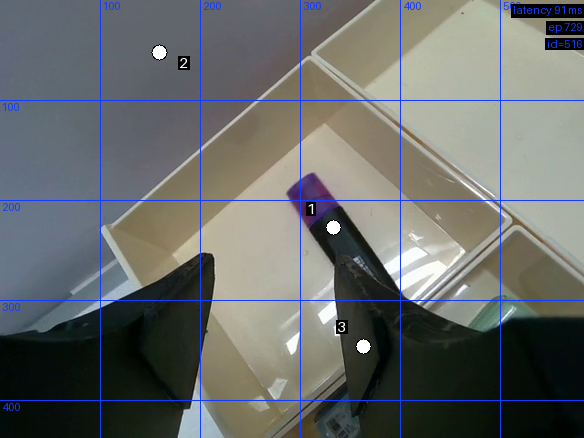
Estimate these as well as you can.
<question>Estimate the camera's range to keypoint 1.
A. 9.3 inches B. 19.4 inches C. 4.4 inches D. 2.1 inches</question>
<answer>A.</answer>
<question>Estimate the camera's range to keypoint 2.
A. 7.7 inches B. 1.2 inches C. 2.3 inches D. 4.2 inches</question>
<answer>A.</answer>
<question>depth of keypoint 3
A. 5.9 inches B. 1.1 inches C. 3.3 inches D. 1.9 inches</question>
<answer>C.</answer>
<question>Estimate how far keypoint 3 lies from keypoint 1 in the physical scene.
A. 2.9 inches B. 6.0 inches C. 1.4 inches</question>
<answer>B.</answer>
